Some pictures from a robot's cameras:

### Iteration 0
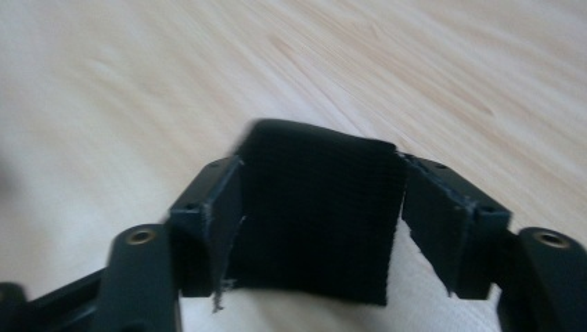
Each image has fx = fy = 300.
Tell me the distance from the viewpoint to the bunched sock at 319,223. The bunched sock at 319,223 is at a depth of 5 inches.
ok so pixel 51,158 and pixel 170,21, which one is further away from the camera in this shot Seen from the camera, of pixel 51,158 and pixel 170,21 the further one is pixel 170,21.
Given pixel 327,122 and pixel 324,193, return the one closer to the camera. Of pixel 327,122 and pixel 324,193, the lower depth value goes to pixel 324,193.

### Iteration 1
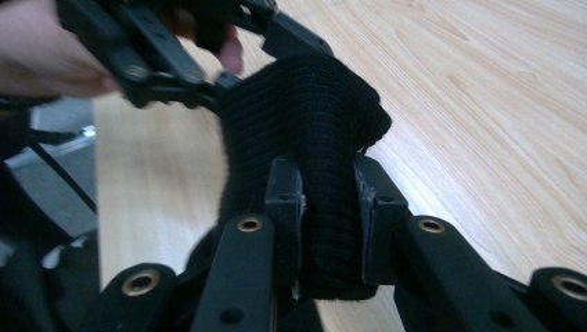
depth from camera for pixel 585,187 The camera is separated from pixel 585,187 by 9 inches.
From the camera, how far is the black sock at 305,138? From where the picture was taken, the black sock at 305,138 is about 4 inches away.
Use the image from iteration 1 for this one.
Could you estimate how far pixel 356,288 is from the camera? Seen from the camera, pixel 356,288 lies at a depth of 3 inches.
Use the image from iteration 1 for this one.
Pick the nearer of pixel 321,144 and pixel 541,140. Measured from the camera, the closer of pixel 321,144 and pixel 541,140 is pixel 321,144.

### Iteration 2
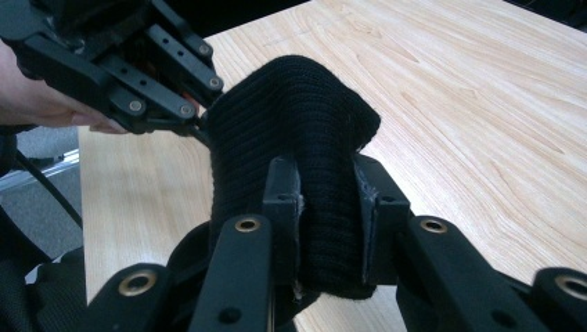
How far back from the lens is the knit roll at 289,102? The depth of the knit roll at 289,102 is 4 inches.
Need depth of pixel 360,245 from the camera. From the lens, pixel 360,245 is about 3 inches away.

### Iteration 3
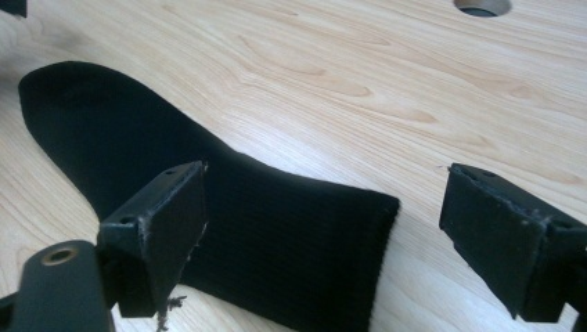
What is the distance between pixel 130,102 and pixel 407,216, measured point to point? The direct distance between pixel 130,102 and pixel 407,216 works out to 8 inches.
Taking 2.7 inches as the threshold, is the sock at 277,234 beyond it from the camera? Yes.
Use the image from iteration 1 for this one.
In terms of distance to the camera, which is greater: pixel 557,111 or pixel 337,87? Of the two, pixel 557,111 and pixel 337,87, the farther is pixel 557,111.
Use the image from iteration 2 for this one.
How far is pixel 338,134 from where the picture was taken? From the lens, pixel 338,134 is about 4 inches away.
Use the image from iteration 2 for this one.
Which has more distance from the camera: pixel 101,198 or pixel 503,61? Comparing pixel 503,61 with pixel 101,198, the object at greater depth is pixel 503,61.
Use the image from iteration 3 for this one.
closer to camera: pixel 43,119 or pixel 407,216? Of pixel 43,119 and pixel 407,216, the lower depth value goes to pixel 407,216.
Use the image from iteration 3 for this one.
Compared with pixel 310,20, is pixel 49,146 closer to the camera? Yes.
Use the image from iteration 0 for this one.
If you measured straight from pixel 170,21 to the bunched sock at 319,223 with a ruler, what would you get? Measured in 3D, the distance from pixel 170,21 to the bunched sock at 319,223 is 7 inches.
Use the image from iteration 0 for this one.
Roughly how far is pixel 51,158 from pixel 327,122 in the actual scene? A straight line from pixel 51,158 to pixel 327,122 would be 6 inches long.
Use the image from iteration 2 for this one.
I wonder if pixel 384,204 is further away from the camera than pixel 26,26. No.
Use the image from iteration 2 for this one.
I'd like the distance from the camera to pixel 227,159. The distance from the camera to pixel 227,159 is 4 inches.
